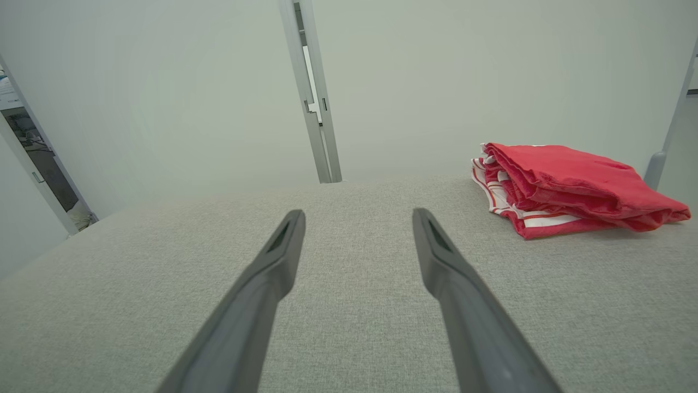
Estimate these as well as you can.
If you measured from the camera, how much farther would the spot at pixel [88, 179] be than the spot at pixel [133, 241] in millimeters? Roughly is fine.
570
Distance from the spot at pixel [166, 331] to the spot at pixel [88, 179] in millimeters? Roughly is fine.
1135
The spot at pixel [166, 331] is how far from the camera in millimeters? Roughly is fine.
271
